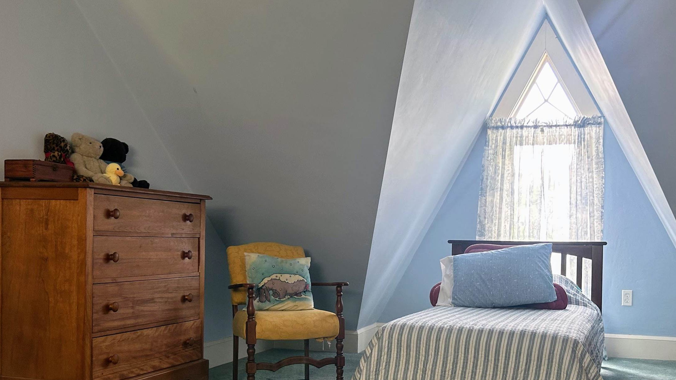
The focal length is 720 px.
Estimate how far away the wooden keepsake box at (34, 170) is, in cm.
326.0
